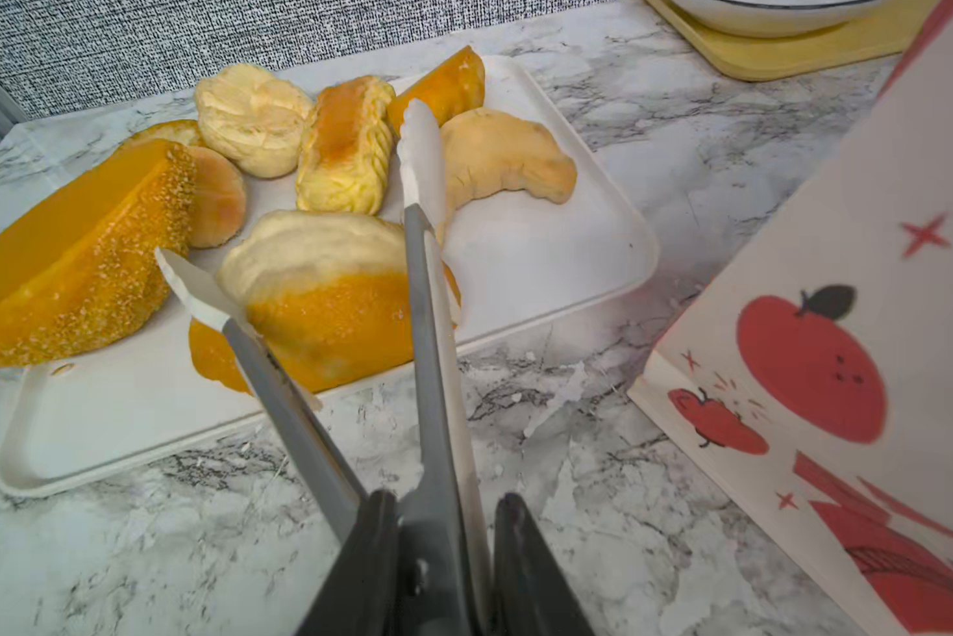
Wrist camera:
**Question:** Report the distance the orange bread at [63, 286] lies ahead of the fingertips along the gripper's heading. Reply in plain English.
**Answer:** Something like 12.2 cm.

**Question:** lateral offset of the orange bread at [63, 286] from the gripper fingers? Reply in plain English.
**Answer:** Looks like 18.2 cm left.

